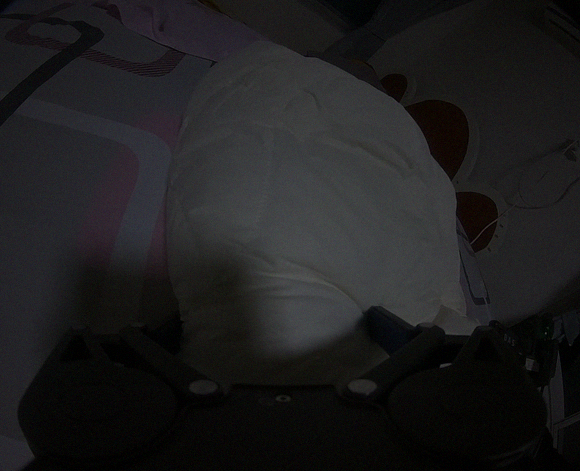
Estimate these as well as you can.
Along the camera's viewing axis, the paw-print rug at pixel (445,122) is 45.8 in out.
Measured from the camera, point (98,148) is 6.1 in away.
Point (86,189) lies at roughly 5.4 in from the camera.
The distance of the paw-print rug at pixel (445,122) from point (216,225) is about 60.5 in.
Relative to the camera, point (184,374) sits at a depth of 2.5 in.
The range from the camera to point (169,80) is 9.3 in.
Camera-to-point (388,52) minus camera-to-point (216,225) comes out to 50.1 in.
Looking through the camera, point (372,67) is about 57.5 in away.
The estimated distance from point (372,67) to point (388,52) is 7.1 in.
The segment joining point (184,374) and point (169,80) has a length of 11.5 in.
